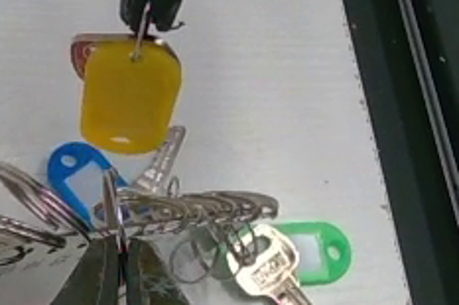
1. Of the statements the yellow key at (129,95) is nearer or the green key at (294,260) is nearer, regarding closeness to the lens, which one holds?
the yellow key is nearer
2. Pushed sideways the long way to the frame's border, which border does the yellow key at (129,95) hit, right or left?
right
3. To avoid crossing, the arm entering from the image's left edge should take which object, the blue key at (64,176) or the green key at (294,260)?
the blue key
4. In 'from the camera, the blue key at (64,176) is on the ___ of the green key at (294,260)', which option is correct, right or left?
left
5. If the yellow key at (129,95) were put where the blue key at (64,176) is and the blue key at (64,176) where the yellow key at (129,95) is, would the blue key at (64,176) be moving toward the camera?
yes
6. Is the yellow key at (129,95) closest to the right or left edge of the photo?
left
